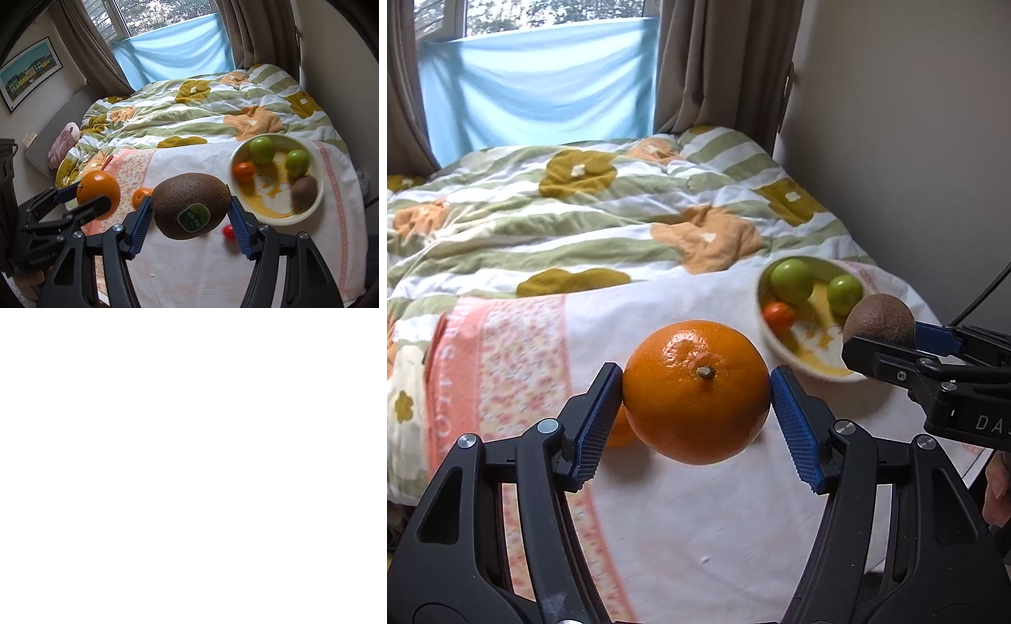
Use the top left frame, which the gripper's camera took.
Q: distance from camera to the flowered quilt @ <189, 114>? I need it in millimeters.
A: 767 mm
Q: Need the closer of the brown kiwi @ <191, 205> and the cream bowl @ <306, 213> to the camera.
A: the brown kiwi
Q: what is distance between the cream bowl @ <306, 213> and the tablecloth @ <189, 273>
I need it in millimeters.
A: 218 mm
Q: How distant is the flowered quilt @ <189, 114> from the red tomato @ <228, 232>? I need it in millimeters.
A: 678 mm
